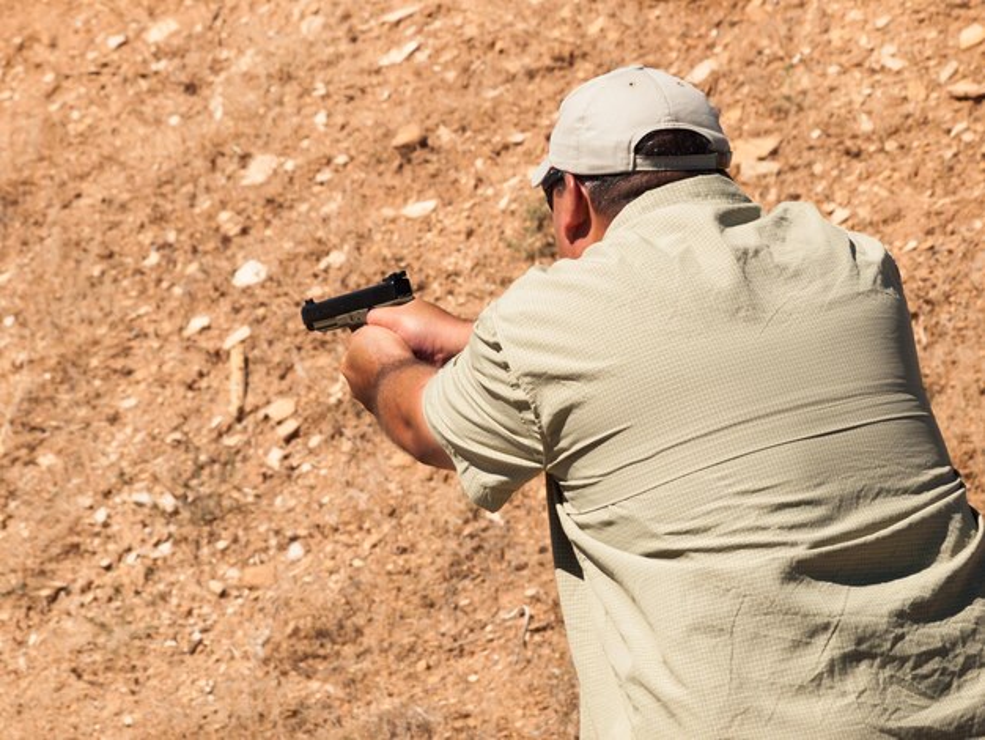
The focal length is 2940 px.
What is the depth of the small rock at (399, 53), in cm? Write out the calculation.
Edge pixels: (378, 64), (420, 44)
Actual span ≈ 17.6 cm
Span in the image = √((420 - 378)² + (64 - 44)²) = 47 px
Distance = focal length × actual span / span in the image = 2940 × 17.6 / 47 = 1100.9 cm
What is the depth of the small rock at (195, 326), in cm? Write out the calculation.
Edge pixels: (182, 334), (210, 316)
Actual span ≈ 11.2 cm
Span in the image = √((210 - 182)² + (334 - 316)²) = 33 px
Distance = focal length × actual span / span in the image = 2940 × 11.2 / 33 = 997.8 cm
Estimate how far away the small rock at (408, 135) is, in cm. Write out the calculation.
Edge pixels: (391, 140), (426, 140)
Actual span ≈ 12.5 cm
Span in the image = 426 - 391 = 35 px
Distance = focal length × actual span / span in the image = 2940 × 12.5 / 35 = 1050.0 cm
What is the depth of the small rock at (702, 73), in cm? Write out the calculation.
Edge pixels: (690, 82), (714, 59)
Actual span ≈ 11.4 cm
Span in the image = √((714 - 690)² + (82 - 59)²) = 33 px
Distance = focal length × actual span / span in the image = 2940 × 11.4 / 33 = 1015.6 cm
